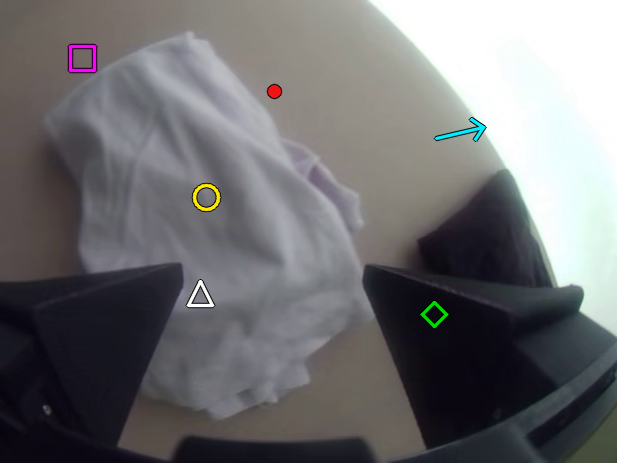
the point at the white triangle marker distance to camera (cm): 16.4
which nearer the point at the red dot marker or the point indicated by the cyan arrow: point at the red dot marker
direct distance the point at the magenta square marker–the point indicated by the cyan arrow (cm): 51.7
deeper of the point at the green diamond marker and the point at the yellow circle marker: point at the yellow circle marker
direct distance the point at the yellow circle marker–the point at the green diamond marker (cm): 15.0
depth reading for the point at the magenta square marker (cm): 21.8
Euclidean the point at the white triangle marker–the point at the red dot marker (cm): 20.6
